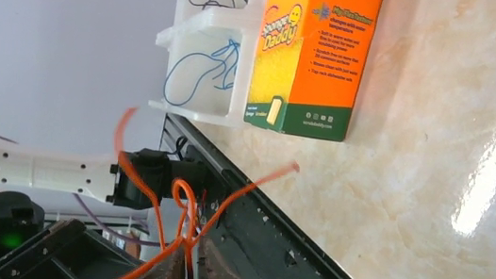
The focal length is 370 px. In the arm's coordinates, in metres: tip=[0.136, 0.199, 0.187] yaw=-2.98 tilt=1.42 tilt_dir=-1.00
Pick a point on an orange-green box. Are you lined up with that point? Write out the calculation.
Orange-green box: pixel (329, 15)
Going straight down, the gripper lands at: (479, 257)
Error right in the picture ≈ -0.042 m
Error up in the picture ≈ 0.184 m
Picture right, in the arm's axes = (cos(yaw), sin(yaw)) = (cos(-2.98), sin(-2.98)) = (-0.987, -0.161)
Picture up, in the arm's axes = (-sin(yaw), cos(yaw)) = (0.161, -0.987)
Move = error right · picture right + error up · picture up = -0.042 · (-0.987, -0.161) + 0.184 · (0.161, -0.987) = (0.071, -0.175) m
Target = tip + move = (0.136, 0.199) + (0.071, -0.175) = (0.207, 0.024) m
Distance to move = √(0.071² + (-0.175)²) = 0.189 m
Lined up (within 0.02 m)? 0.189 ≥ 0.02, so no
